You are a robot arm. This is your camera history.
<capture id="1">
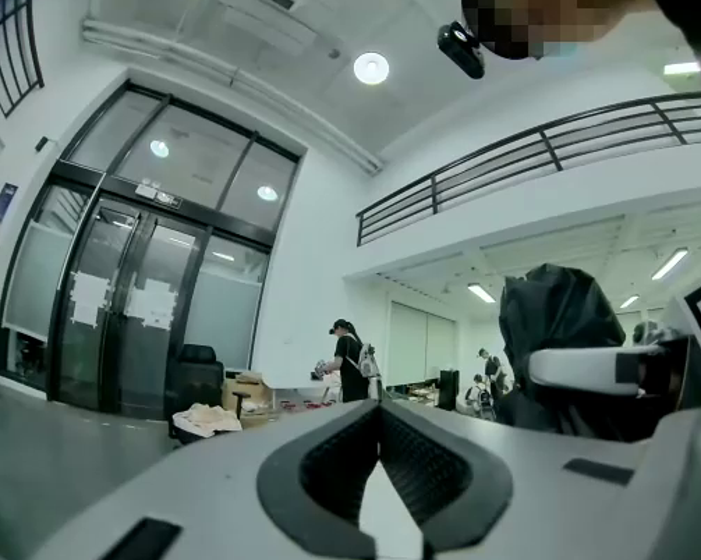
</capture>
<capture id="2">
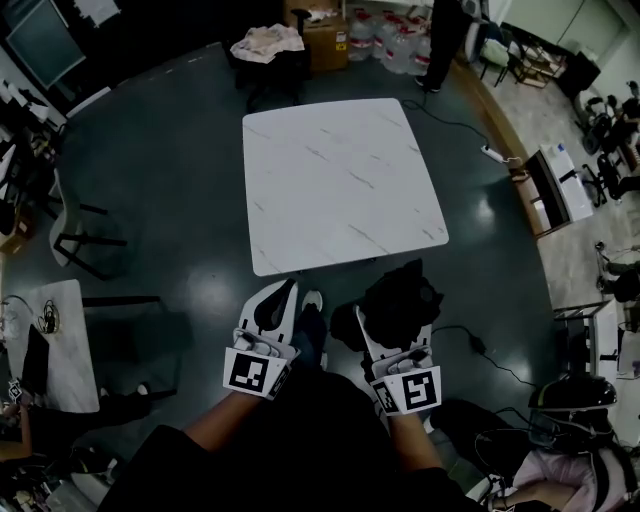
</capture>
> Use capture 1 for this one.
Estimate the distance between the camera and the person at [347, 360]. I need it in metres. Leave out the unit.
2.25
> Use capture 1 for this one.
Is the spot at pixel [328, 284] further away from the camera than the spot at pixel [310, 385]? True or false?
True.
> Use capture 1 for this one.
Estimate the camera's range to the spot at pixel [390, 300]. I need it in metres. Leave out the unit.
4.20
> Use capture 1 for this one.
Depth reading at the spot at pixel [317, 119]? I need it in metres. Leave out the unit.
3.25
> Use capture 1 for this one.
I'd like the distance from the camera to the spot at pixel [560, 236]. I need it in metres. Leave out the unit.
1.86
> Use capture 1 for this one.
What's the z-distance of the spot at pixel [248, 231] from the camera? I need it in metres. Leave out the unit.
2.98
